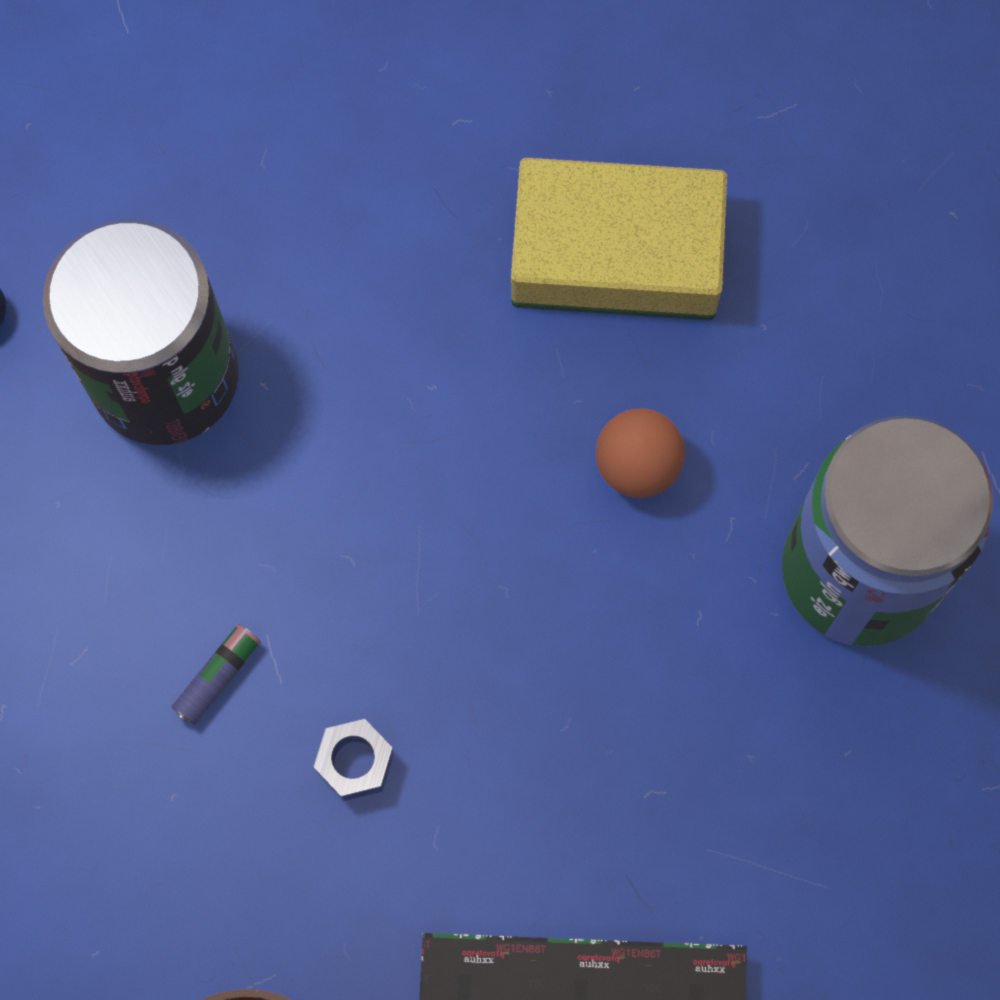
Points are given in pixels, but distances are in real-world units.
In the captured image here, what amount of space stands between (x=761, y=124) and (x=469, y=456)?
23.4cm

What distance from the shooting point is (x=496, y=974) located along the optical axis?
0.90 m

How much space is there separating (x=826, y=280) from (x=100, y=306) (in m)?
0.36

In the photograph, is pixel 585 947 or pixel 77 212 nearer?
pixel 585 947

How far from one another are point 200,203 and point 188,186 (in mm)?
12

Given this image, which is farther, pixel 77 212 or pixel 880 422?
pixel 77 212

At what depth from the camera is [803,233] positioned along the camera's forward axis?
1014mm

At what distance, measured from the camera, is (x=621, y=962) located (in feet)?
2.94

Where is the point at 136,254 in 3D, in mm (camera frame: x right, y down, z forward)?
(-163, -110, 894)

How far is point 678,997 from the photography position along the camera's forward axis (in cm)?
89.2

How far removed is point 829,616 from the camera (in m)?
0.92

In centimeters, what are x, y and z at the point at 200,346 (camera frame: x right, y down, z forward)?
(-13.5, -6.9, 90.2)

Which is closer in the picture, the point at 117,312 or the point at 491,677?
the point at 117,312

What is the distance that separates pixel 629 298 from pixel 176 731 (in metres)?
0.30

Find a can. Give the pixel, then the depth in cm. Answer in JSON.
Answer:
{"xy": [142, 330], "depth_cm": 88.3}

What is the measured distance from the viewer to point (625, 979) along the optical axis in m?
0.90

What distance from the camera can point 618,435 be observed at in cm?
94.2

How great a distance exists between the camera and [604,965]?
896mm

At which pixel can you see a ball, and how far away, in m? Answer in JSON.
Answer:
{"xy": [640, 453], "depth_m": 0.937}
